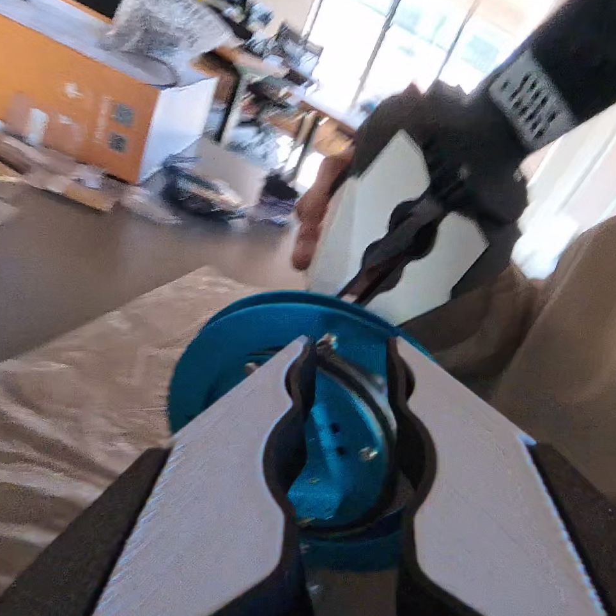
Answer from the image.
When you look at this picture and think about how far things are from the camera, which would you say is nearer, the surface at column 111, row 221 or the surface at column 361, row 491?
the surface at column 361, row 491
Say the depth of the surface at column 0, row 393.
Estimated at 23.6 cm.
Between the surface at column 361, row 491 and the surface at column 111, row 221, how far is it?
Estimated: 34.6 cm.
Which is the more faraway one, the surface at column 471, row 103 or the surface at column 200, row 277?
I think the surface at column 200, row 277.
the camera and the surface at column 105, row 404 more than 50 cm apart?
no
